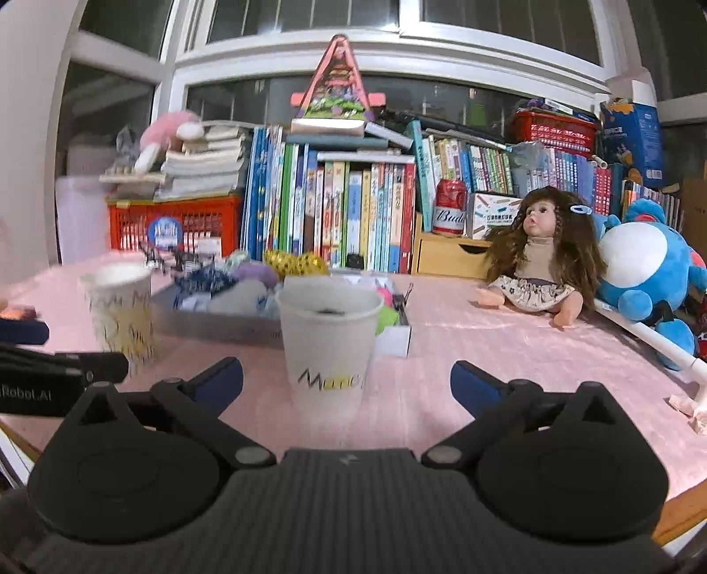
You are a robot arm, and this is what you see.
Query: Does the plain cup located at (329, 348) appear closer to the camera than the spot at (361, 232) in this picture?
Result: yep
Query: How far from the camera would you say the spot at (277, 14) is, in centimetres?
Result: roughly 78.6 centimetres
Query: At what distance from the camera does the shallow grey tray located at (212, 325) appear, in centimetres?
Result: roughly 31.5 centimetres
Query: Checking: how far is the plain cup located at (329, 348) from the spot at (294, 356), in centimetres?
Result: roughly 3.0 centimetres
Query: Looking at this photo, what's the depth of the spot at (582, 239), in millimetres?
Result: roughly 416 millimetres
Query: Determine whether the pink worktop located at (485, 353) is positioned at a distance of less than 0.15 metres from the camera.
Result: nope
